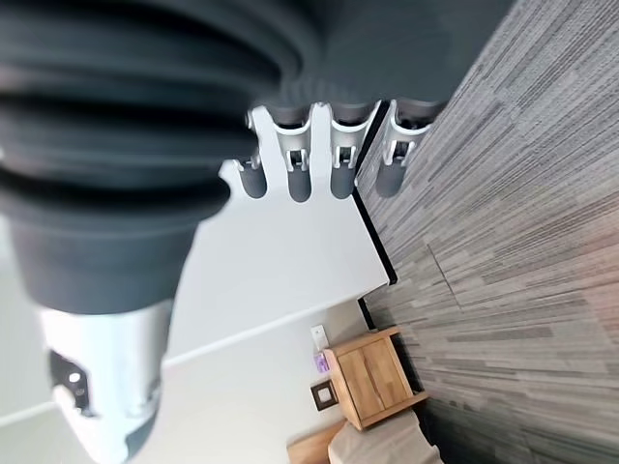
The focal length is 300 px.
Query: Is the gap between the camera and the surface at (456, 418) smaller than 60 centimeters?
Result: no
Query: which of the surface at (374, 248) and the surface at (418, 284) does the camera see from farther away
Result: Farther: the surface at (374, 248)
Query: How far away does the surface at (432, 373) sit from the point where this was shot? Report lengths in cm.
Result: Roughly 138 centimeters.
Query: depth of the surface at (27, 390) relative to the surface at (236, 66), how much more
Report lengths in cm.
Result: Around 105 centimeters, I think.
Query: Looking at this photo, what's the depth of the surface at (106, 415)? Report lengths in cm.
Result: About 12 centimeters.
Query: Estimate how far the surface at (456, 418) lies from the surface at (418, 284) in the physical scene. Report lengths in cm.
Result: approx 59 centimeters
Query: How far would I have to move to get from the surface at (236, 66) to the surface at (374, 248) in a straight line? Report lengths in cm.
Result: They're about 152 centimeters apart.
